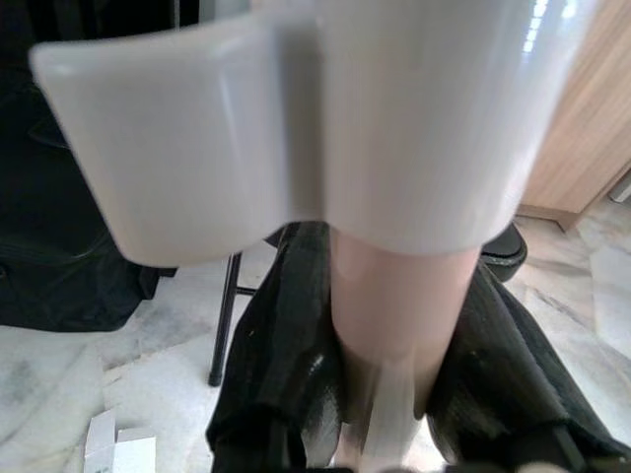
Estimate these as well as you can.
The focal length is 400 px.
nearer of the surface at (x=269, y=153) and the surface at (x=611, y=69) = the surface at (x=269, y=153)
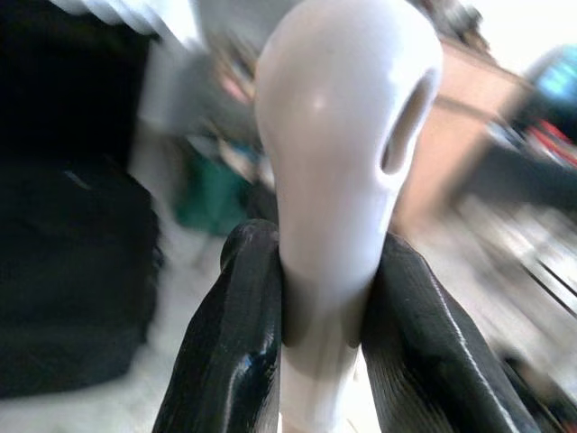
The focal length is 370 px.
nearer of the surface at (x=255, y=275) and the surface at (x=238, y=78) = the surface at (x=255, y=275)
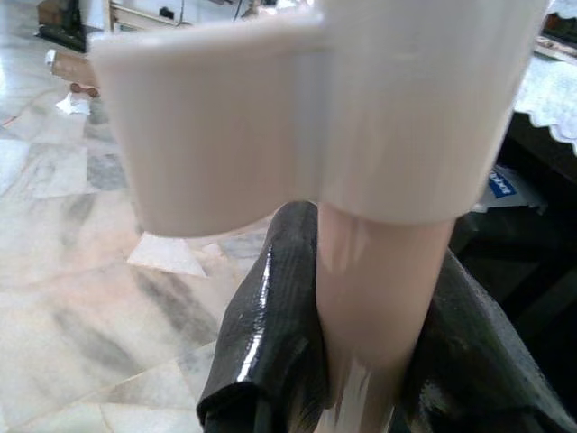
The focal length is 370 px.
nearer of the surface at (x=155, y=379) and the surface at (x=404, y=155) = the surface at (x=404, y=155)
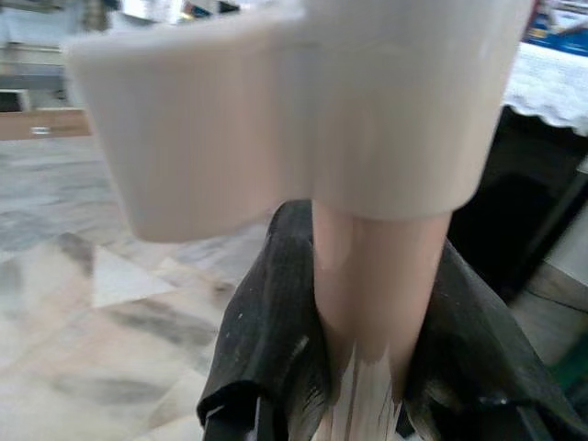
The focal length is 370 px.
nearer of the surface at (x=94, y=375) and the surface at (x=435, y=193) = the surface at (x=435, y=193)
